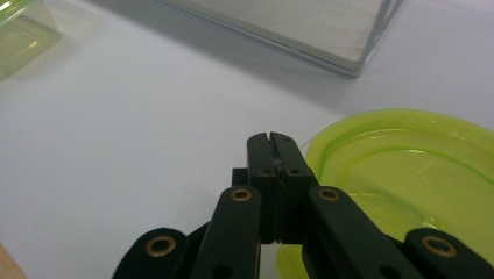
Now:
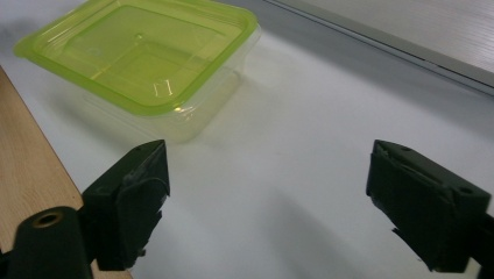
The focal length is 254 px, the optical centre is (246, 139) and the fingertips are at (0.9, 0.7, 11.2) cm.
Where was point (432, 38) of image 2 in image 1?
[295, 28]
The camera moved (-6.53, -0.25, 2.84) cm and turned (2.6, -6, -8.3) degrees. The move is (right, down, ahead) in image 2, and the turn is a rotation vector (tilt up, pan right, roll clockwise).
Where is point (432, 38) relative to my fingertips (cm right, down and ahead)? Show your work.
Match in image 1: (295, 28)
Lens distortion: small
Without the rotation = (295, 28) rotated by (-2.6, 6, 8.3) degrees = (337, 49)
Shift in x = 337 − 432 = -95 px
Pixels from centre = 337 − 246 = 91 px
Depth = (focal length × move right − pixels from centre × move ahead) ÷ shift = (254 × (-6.53) − 91 × 2.84) ÷ (-95) = (-1658.62 − 258.44) ÷ (-95) = -1917.06 ÷ (-95) = 20.2 cm
Right of the camera ≈ 15.0 cm
Down from the camera ≈ -8.1 cm
From the fingertips = (right, down, depth) − fingertips = (15.0, -8.1, 20.2) − (0.9, 0.7, 11.2) = (14.1, -8.8, 9.0) cm
Between the fingers? no
